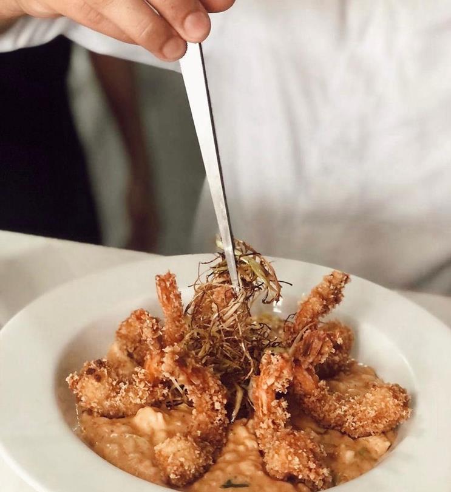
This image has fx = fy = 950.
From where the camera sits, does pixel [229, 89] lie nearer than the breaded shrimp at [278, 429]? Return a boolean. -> False
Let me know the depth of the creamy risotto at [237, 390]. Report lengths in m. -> 0.58
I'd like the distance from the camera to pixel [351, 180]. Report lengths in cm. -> 84
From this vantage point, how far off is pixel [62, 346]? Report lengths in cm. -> 61
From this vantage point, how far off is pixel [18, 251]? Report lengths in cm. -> 75
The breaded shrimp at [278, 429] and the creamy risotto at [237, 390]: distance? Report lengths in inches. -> 2
